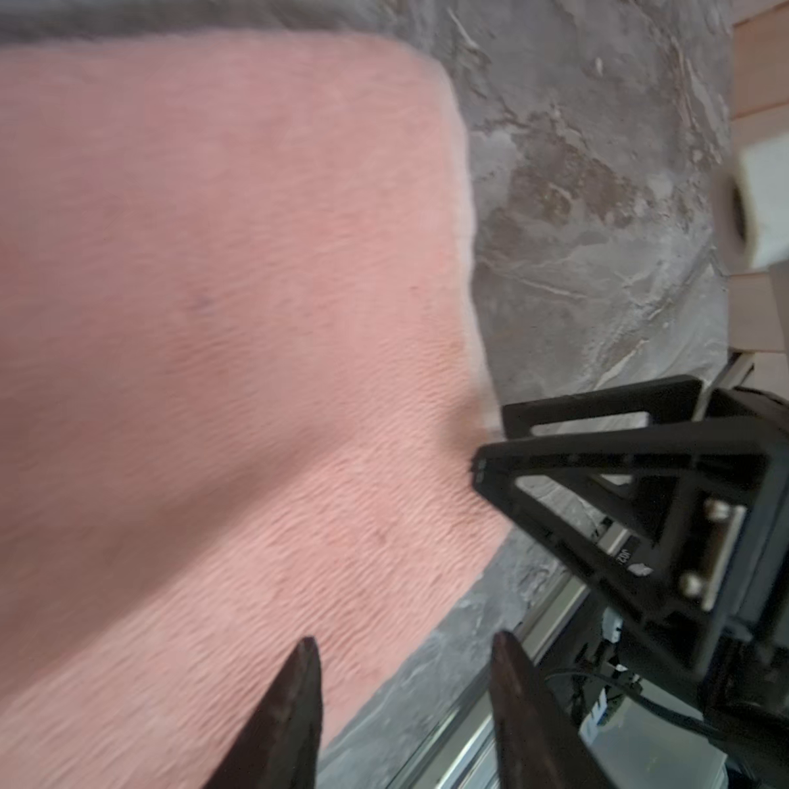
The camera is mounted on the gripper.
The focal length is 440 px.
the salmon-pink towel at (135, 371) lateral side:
left
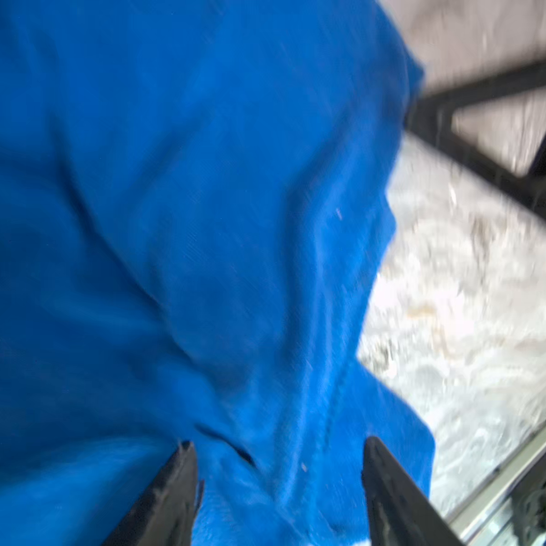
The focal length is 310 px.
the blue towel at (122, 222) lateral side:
left
